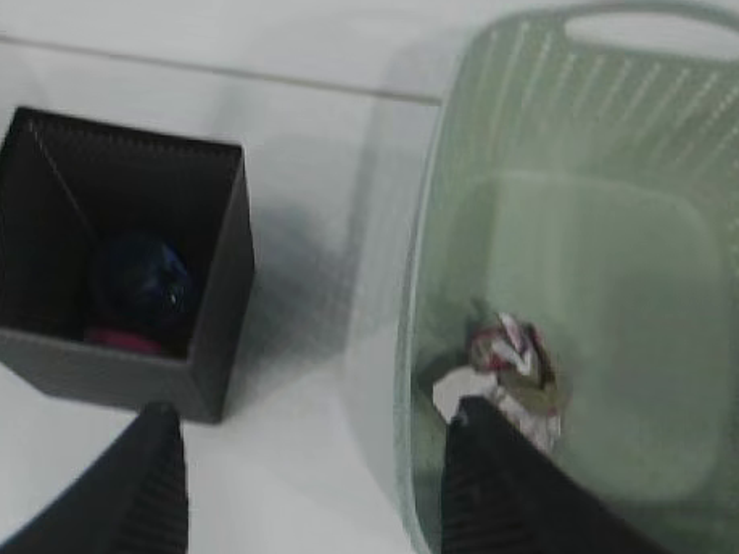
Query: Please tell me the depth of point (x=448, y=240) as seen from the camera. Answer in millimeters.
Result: 343
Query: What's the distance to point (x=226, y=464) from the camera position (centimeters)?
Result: 30.7
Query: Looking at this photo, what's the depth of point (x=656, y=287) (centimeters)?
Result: 34.4
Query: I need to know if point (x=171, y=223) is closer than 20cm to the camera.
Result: no
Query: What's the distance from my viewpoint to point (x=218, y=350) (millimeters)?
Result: 265
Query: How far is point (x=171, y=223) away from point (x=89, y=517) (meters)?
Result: 0.220
